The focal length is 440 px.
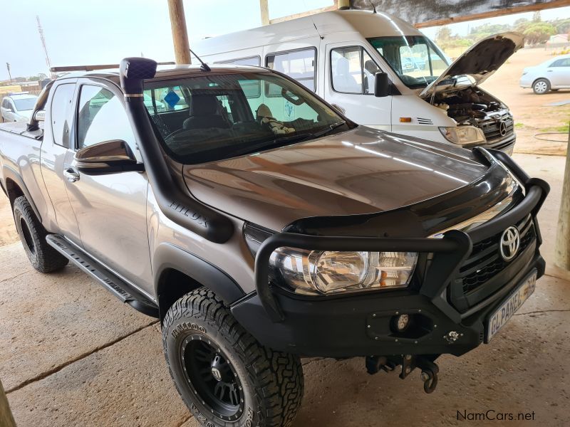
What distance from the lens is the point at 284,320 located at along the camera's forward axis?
1.50 m

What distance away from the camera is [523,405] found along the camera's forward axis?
2.10 m

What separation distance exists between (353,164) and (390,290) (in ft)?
2.26

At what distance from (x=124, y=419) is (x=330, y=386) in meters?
1.06

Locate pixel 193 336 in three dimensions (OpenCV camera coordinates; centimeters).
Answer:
(-40, 53, 189)

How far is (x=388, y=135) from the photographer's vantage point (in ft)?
8.57

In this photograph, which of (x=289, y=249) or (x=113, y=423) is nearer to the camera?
(x=289, y=249)

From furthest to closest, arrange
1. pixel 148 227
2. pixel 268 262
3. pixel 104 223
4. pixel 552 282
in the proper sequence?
pixel 552 282, pixel 104 223, pixel 148 227, pixel 268 262

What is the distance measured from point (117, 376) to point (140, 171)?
1.24 meters

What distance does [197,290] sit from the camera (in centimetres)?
190

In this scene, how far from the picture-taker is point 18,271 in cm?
401

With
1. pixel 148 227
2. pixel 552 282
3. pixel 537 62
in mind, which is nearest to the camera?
pixel 148 227

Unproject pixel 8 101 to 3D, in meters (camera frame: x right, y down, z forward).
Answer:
(-8.08, -3.28, 12.80)

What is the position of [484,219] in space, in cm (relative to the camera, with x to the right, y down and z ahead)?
(80, 2, 174)

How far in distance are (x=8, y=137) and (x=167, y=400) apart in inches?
109

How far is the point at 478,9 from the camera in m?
6.91

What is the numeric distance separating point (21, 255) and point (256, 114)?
3.26m

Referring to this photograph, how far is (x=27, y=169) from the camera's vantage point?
11.0 ft

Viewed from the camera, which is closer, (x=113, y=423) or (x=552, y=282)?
(x=113, y=423)

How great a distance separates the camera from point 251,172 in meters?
1.93

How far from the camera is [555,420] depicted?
6.56 ft

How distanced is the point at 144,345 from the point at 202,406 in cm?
94

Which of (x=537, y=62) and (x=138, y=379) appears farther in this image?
(x=537, y=62)
